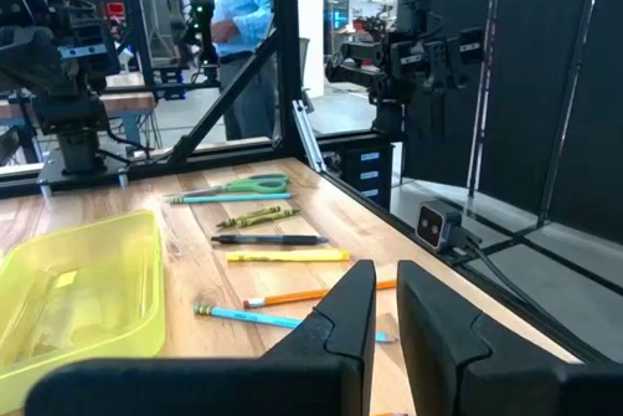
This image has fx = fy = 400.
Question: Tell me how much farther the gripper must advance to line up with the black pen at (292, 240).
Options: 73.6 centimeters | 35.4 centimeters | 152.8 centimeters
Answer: 35.4 centimeters

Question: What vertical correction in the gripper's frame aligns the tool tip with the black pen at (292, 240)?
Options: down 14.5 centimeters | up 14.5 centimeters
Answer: down 14.5 centimeters

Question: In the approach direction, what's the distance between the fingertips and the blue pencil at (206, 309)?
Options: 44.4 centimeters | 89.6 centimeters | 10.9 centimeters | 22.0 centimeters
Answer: 22.0 centimeters

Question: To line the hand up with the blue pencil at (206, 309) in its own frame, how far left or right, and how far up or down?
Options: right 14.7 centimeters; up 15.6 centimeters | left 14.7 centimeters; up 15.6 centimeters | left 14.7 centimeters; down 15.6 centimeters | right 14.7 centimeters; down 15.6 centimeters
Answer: left 14.7 centimeters; down 15.6 centimeters

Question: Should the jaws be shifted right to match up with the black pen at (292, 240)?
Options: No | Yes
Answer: No

